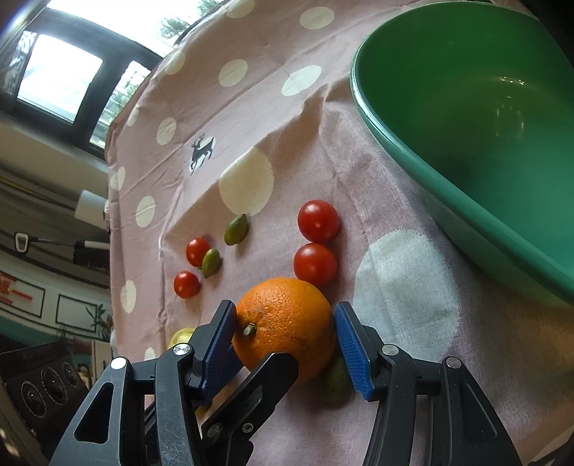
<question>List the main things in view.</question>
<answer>Black gripper, orange fruit, small red fruits, small green fruits, green bowl, polka-dot cloth, window.</answer>
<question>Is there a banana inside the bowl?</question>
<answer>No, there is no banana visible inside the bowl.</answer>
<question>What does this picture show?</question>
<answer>A black gripper is closed around an orange fruit on a polka-dot cloth, with small red and green fruits nearby and a large green bowl to the right.</answer>
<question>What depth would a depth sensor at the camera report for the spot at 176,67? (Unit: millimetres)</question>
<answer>380</answer>
